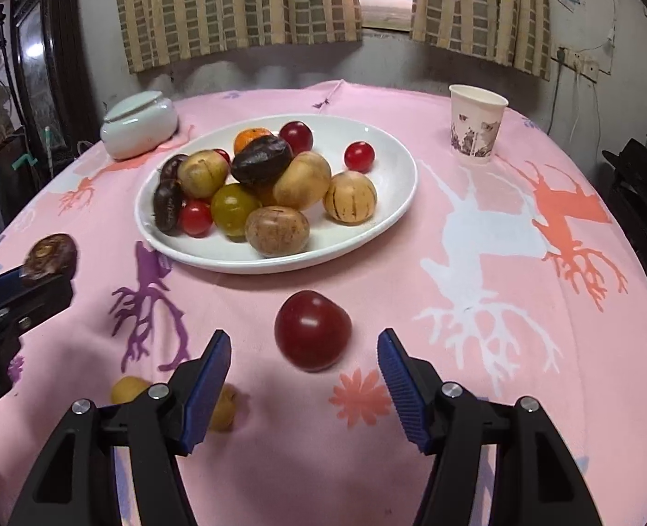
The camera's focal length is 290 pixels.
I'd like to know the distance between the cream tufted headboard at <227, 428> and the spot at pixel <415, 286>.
No cream tufted headboard visible
Give the pixel coordinates of a plate.
<395, 215>
Any red plum in view?
Yes
